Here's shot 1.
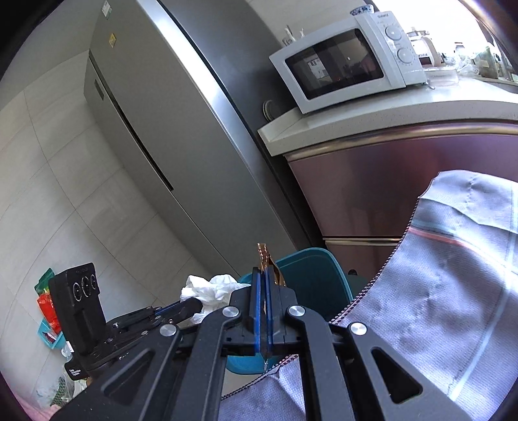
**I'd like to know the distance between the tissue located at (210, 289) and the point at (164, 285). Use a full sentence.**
Going straight from the tissue located at (210, 289) to the point at (164, 285) covers 125.6 centimeters.

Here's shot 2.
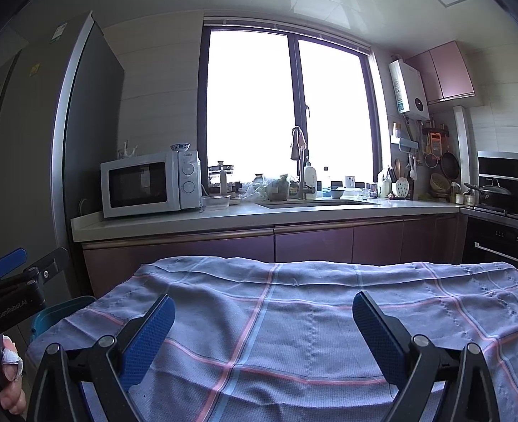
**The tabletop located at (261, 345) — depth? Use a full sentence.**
From where the picture was taken, the tabletop located at (261, 345) is about 22.3 centimeters away.

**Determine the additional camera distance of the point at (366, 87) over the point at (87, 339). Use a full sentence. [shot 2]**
The additional distance from the camera to the point at (366, 87), beyond the point at (87, 339), is 140.5 centimeters.

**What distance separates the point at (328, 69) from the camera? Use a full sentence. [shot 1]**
The point at (328, 69) sits 44.4 centimeters from the camera.

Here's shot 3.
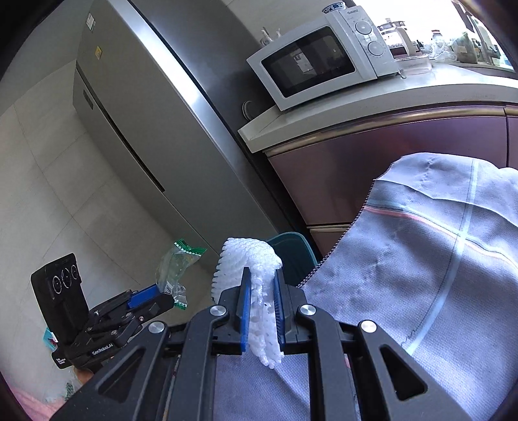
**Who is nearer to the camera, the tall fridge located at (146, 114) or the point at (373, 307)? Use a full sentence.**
Of the tall fridge located at (146, 114) and the point at (373, 307), nearest the camera position is the point at (373, 307).

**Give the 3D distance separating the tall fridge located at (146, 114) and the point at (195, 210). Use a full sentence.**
The estimated distance from the point at (195, 210) to the tall fridge located at (146, 114) is 47.6 centimeters.

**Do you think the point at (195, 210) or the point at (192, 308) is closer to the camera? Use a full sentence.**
Between the point at (195, 210) and the point at (192, 308), the one more in the foreground is the point at (195, 210).

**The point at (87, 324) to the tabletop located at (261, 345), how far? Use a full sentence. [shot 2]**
Taking depth into account, the point at (87, 324) and the tabletop located at (261, 345) are 26.8 centimeters apart.

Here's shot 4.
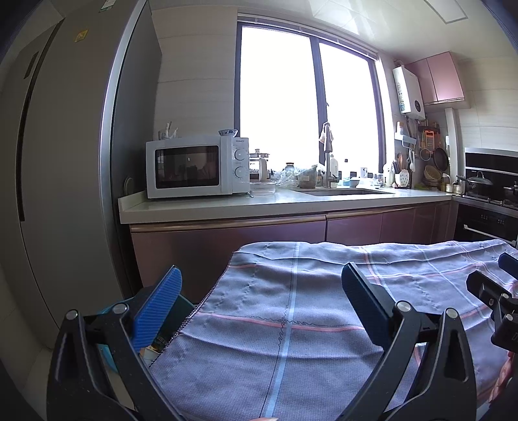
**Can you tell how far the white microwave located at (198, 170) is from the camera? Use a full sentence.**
Measured from the camera, the white microwave located at (198, 170) is 79.4 centimeters away.

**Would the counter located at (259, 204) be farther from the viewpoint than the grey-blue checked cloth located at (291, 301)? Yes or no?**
Yes

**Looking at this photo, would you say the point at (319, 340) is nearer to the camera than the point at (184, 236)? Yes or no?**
Yes

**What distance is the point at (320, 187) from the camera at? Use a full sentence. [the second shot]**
From where the picture was taken, the point at (320, 187) is about 139.5 centimeters away.

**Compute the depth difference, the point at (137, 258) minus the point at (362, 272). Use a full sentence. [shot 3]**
The depth of the point at (137, 258) exceeds that of the point at (362, 272) by 98.5 centimeters.

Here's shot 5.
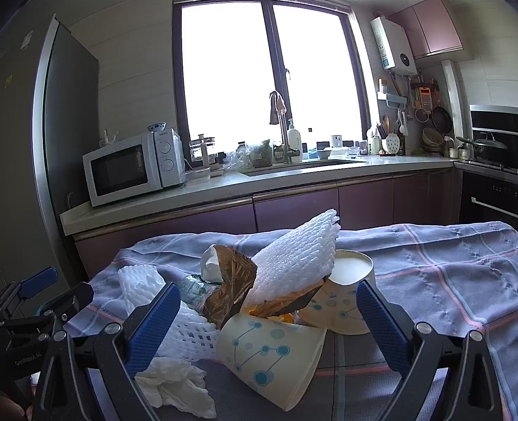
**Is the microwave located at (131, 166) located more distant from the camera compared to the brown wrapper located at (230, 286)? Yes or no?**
Yes

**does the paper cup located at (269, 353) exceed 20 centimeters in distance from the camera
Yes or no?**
No

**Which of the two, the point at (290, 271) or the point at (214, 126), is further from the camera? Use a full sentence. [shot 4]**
In terms of distance to the camera, between the point at (290, 271) and the point at (214, 126) the larger belongs to the point at (214, 126).

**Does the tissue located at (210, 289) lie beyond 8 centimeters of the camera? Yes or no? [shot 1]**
Yes

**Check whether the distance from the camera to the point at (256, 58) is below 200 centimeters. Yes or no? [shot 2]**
Yes

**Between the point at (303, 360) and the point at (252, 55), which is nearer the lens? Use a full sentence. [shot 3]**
Measured from the camera, the closer of the point at (252, 55) and the point at (303, 360) is the point at (303, 360).

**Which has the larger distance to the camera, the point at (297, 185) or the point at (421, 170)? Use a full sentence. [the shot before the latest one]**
For the point at (297, 185) versus the point at (421, 170), the deeper object is the point at (421, 170).

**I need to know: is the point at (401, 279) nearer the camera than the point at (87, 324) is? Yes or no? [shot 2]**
No

